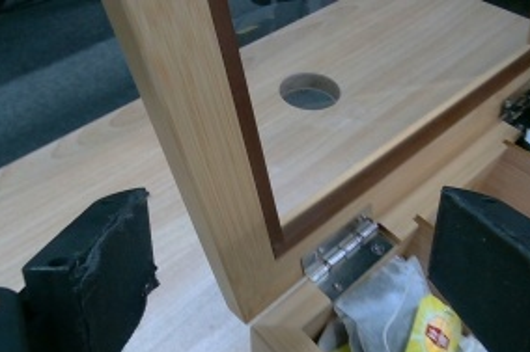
If I poke the box located at x=392, y=172 on its right side, will it slide toward the centre of the photo?
A. no
B. yes
Answer: B. yes
Measured horizontally, which is nearer the right border of the photo: the lid or the hinge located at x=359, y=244?
A. the lid
B. the hinge
Answer: B. the hinge
If the hinge is pushed straight away from the lid, which way does the hinge slide in the image, left or right?
A. left
B. right
Answer: B. right
Reading the photo left to right like a line of English text, do you come to the box located at x=392, y=172 before or after the photo's centre?
A. after
B. before
Answer: A. after
Pulling a blind down over this picture from the top, which disappears first: the hinge or the lid?
A. the hinge
B. the lid
Answer: B. the lid
